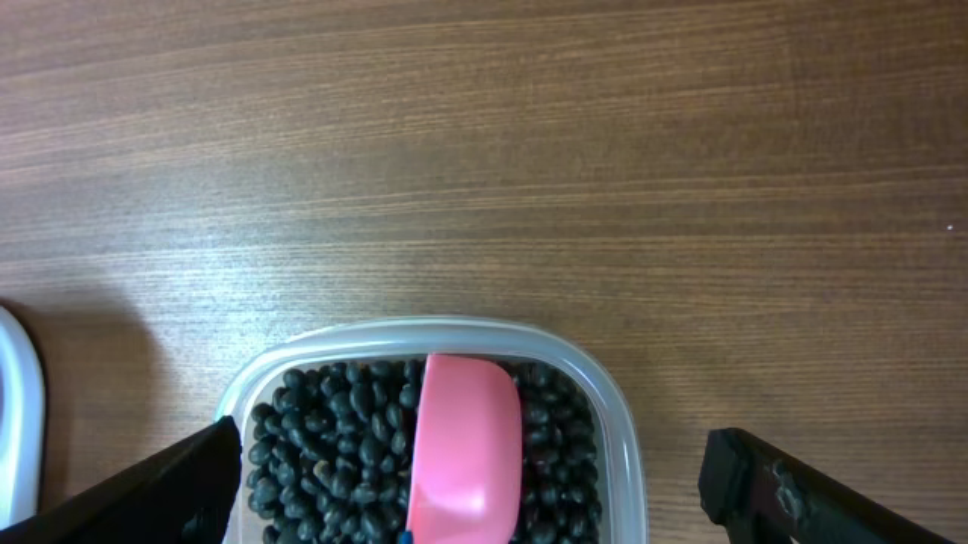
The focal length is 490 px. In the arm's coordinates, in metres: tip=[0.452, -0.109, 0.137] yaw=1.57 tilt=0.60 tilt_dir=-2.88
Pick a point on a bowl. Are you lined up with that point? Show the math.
Bowl: pixel (401, 337)
Where the gripper would land if it went straight down: (517, 406)
Offset right in the picture ≈ -0.043 m
Offset up in the picture ≈ 0.024 m
Picture right, in the arm's axes = (cos(yaw), sin(yaw)) = (cos(1.57), sin(1.57)) = (0.001, 1.000)
Picture up, in the arm's axes = (-sin(yaw), cos(yaw)) = (-1.000, 0.001)
Move = offset right · picture right + offset up · picture up = -0.043 · (0.001, 1.000) + 0.024 · (-1.000, 0.001) = (-0.024, -0.043) m
Target = tip + move = (0.452, -0.109) + (-0.024, -0.043) = (0.428, -0.152) m
Distance to move = √((-0.024)² + (-0.043)²) = 0.049 m
Lined up (within 0.02 m)? 0.049 ≥ 0.02, so no
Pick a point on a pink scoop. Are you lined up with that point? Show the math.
Pink scoop: pixel (465, 481)
Where the gripper would land if it went straight down: (517, 406)
Offset right in the picture ≈ -0.015 m
Offset up in the picture ≈ -0.021 m
Picture right, in the arm's axes = (cos(yaw), sin(yaw)) = (cos(1.57), sin(1.57)) = (0.001, 1.000)
Picture up, in the arm's axes = (-sin(yaw), cos(yaw)) = (-1.000, 0.001)
Move = offset right · picture right + offset up · picture up = -0.015 · (0.001, 1.000) + (-0.021) · (-1.000, 0.001) = (0.021, -0.015) m
Target = tip + move = (0.452, -0.109) + (0.021, -0.015) = (0.473, -0.124) m
Distance to move = √(0.021² + (-0.015)²) = 0.026 m
Lined up (within 0.02 m)? 0.026 ≥ 0.02, so no
